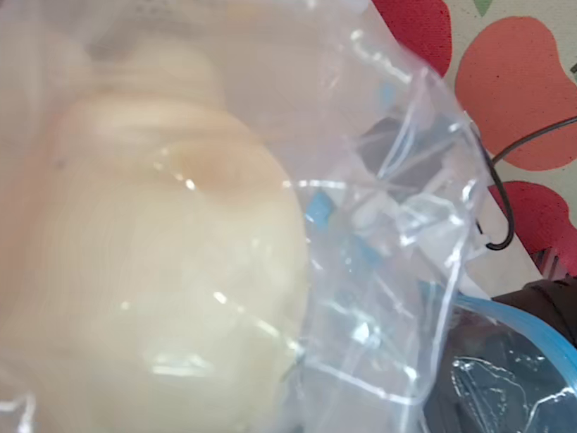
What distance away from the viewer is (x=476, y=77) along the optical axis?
24.68 inches

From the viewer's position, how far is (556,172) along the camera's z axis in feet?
2.04

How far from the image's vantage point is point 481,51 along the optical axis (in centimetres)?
61.0

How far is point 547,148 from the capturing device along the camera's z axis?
614 mm

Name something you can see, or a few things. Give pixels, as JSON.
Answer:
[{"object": "pear", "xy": [144, 295]}]

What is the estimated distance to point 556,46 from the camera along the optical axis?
1.849 ft

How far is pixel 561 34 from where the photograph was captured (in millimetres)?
556
